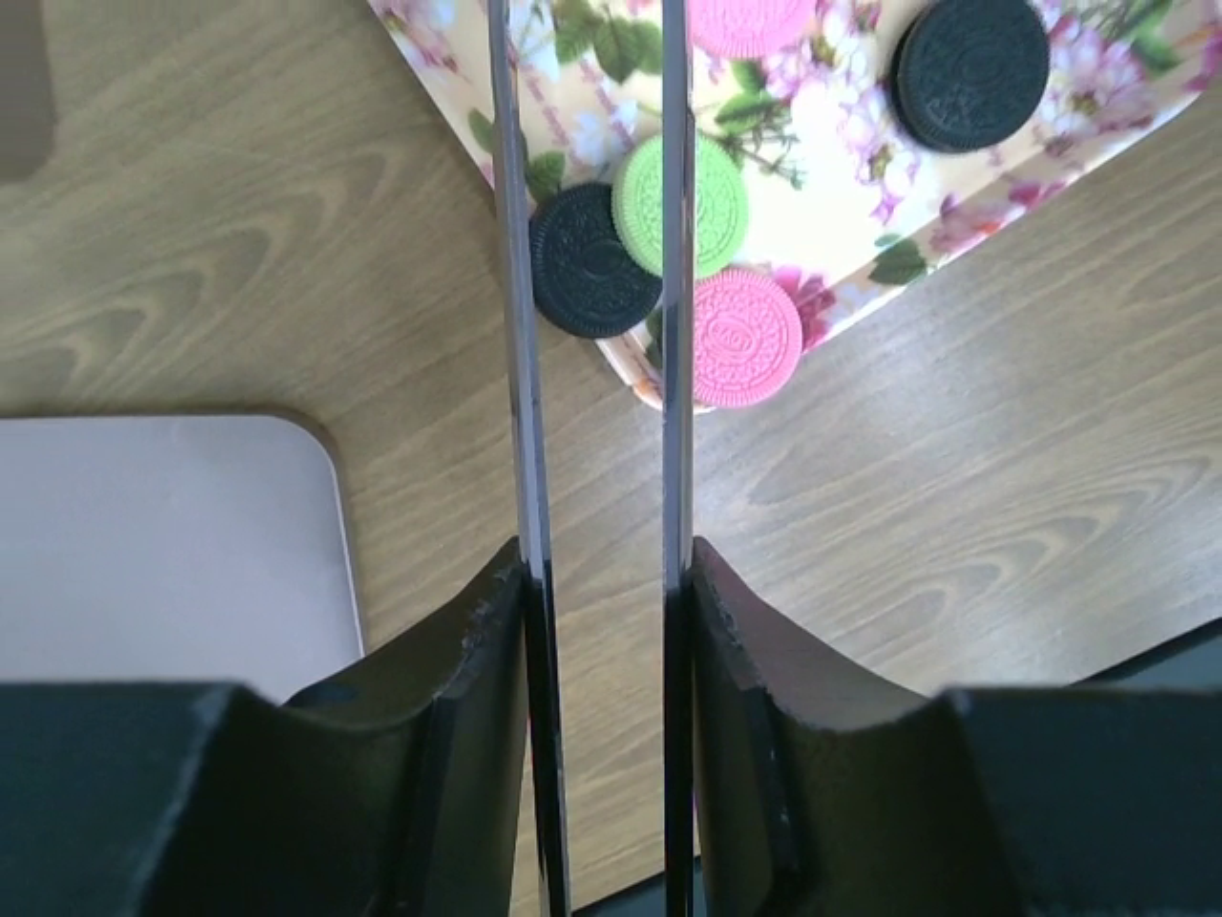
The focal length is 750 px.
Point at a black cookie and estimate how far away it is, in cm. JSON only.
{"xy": [592, 291], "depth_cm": 22.3}
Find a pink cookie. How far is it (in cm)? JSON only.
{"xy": [749, 325], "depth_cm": 24.0}
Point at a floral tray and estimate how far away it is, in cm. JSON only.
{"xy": [860, 211], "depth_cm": 24.6}
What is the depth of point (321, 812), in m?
0.046
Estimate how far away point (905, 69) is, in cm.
22.2
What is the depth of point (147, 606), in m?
0.272
